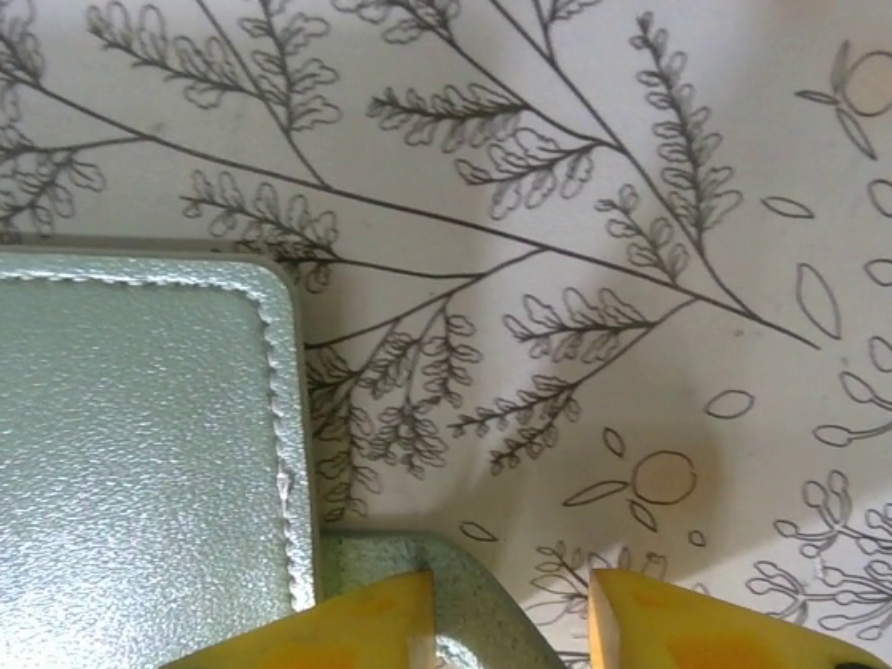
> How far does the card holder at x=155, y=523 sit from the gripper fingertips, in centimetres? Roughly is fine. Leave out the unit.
5
